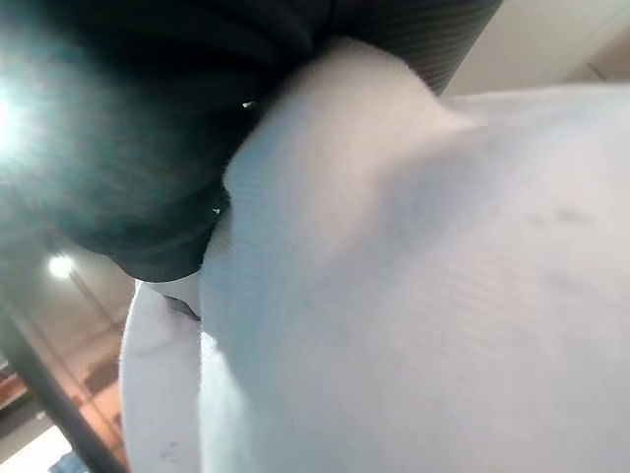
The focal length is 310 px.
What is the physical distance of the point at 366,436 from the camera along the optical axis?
53 millimetres

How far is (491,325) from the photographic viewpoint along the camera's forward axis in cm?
5.4

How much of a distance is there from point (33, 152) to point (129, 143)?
0.016 metres

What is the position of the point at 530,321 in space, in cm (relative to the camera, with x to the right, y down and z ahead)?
(3.9, 1.2, 5.3)

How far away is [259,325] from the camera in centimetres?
6.2

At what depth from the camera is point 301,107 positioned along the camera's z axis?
55 millimetres

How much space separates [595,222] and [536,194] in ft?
0.037

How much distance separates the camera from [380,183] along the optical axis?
58mm

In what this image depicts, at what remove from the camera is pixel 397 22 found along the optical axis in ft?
0.173

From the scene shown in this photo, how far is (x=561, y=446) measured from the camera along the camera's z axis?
0.158 ft

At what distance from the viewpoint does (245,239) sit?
6.2cm

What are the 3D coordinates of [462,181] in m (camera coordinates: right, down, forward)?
(0.031, -0.014, 0.060)

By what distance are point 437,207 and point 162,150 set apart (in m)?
0.054

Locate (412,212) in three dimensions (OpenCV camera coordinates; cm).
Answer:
(2.2, -0.8, 6.2)

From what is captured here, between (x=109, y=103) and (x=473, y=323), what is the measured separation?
7.0 cm

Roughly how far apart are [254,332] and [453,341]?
37 millimetres

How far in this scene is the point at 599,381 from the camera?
0.050 meters
